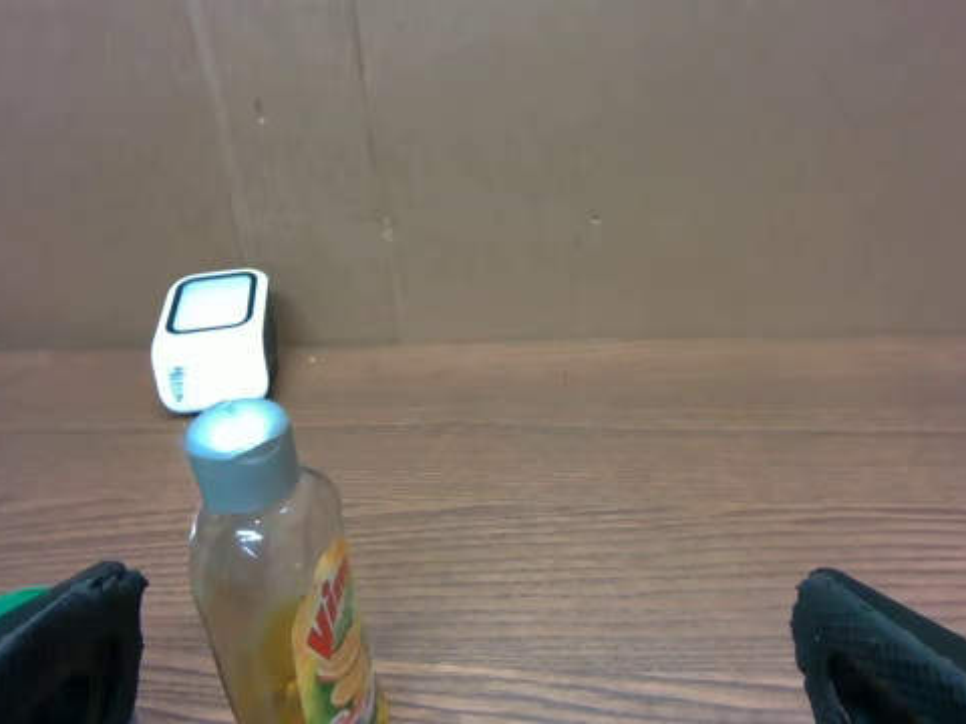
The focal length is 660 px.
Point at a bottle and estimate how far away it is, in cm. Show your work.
Position in the image: (272, 582)
Endpoints: (191, 588), (346, 553)
Size in the image = √((346 - 191)² + (588 - 553)²) = 159 px
True size ≈ 4.9 cm
Depth = focal length · true size / size in the image = 660 · 4.9 / 159 = 20.3 cm
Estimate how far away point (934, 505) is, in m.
0.382
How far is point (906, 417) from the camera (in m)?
0.469
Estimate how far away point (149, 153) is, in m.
0.610
